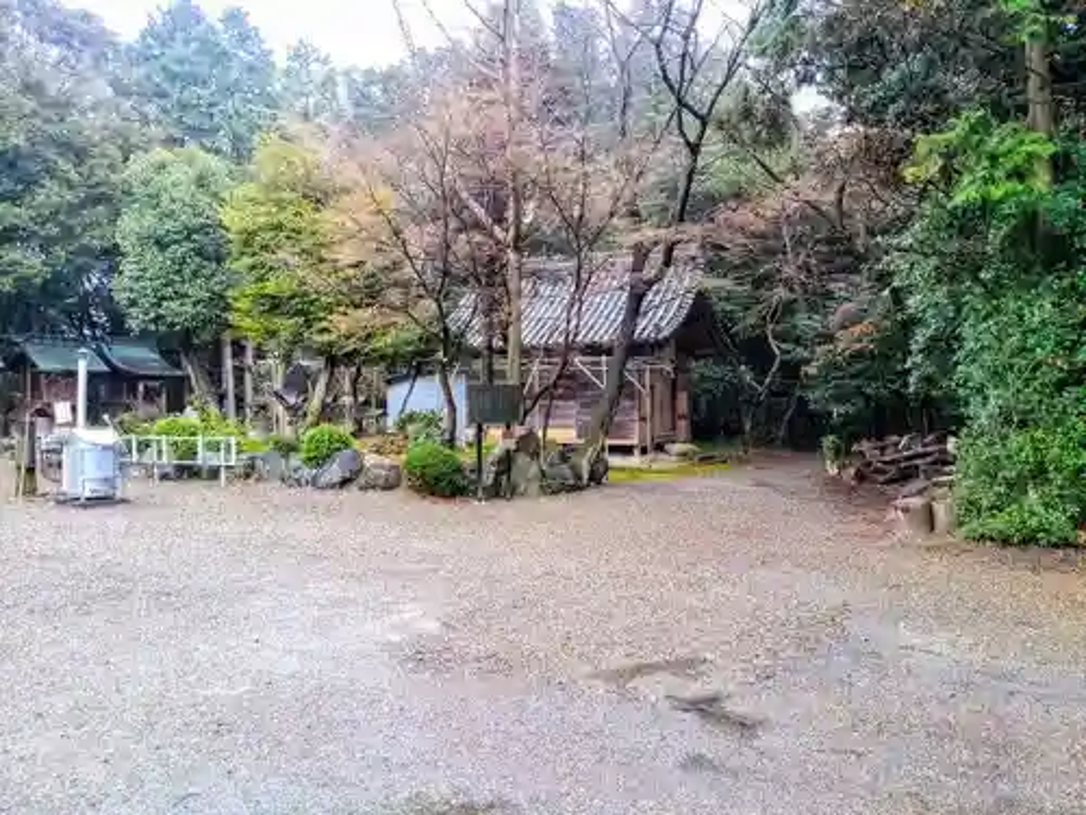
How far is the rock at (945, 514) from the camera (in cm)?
836.7
